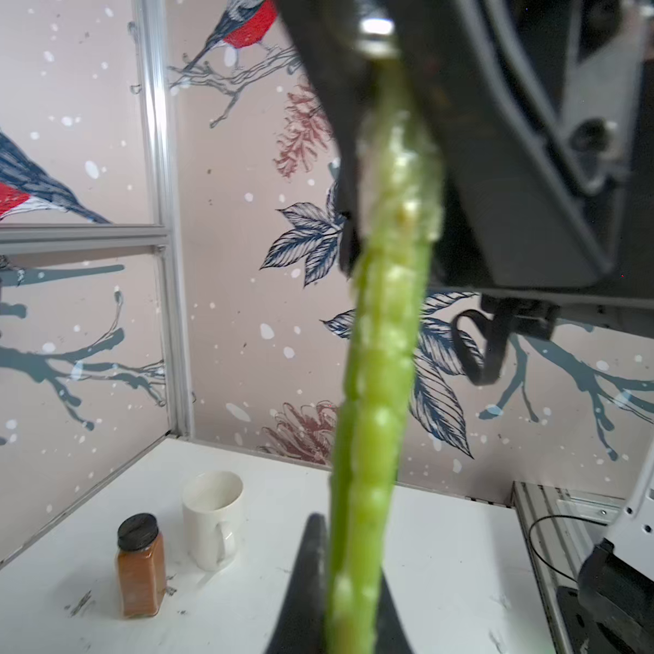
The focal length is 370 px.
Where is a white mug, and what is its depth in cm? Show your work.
Position in the image: (210, 552)
Endpoints: (184, 521), (243, 520)
Size in the image = sqrt((243 - 184)^2 + (521 - 520)^2) = 59 px
True size ≈ 7.5 cm
Depth = focal length * true size / size in the image = 370 * 7.5 / 59 = 47.0 cm
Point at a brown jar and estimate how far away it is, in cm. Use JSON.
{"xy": [141, 552], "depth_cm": 42.1}
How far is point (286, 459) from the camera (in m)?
0.83
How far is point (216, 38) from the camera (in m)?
0.66
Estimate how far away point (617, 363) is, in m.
0.62
